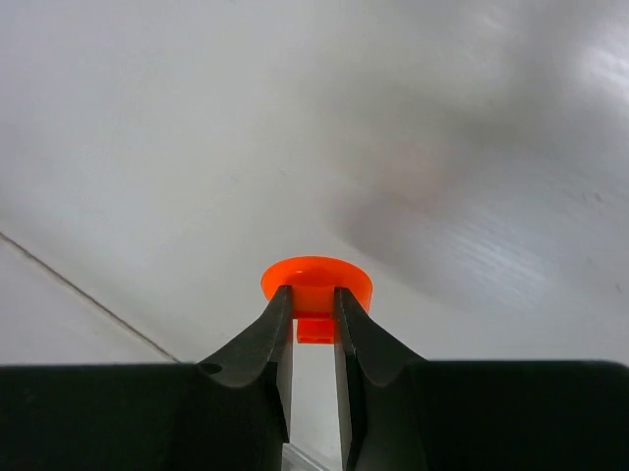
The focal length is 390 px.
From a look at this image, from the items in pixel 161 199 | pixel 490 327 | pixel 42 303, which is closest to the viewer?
pixel 490 327

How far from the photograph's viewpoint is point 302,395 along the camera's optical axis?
33.0cm

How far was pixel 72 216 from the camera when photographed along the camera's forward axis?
37.2 centimetres

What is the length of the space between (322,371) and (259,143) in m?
0.181

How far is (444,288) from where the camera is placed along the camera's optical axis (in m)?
0.226

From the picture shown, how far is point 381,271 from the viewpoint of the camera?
241mm

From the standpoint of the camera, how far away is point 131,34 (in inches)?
9.81

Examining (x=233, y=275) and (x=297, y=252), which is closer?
(x=297, y=252)

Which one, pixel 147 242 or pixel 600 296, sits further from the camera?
pixel 147 242

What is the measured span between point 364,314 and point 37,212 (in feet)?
1.385

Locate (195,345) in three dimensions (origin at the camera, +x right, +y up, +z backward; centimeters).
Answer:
(-12.2, -10.2, -37.1)

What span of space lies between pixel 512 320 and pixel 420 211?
8.1cm

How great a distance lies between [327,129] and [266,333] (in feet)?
0.484

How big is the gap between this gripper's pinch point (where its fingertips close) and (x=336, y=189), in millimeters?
98

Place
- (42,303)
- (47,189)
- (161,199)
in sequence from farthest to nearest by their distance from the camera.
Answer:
(42,303)
(47,189)
(161,199)

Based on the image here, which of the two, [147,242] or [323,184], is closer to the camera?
[323,184]

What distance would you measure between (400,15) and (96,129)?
248 mm

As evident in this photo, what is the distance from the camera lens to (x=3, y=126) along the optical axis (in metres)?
0.359

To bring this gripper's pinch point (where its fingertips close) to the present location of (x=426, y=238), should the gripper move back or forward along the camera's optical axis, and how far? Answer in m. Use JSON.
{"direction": "forward", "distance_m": 0.070}

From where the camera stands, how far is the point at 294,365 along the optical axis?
0.318 metres

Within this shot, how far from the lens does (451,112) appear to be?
185 mm

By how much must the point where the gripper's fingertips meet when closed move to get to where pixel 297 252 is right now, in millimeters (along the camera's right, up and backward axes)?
(-14, 13, -116)

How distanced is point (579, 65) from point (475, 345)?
15.7 cm

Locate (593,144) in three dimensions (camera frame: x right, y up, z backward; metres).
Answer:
(0.117, 0.041, -0.165)

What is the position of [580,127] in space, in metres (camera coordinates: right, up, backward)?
(0.111, 0.049, -0.165)

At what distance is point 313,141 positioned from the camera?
22.4 centimetres

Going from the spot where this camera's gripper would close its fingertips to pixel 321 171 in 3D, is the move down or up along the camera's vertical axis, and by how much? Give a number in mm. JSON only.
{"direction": "up", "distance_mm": 63}
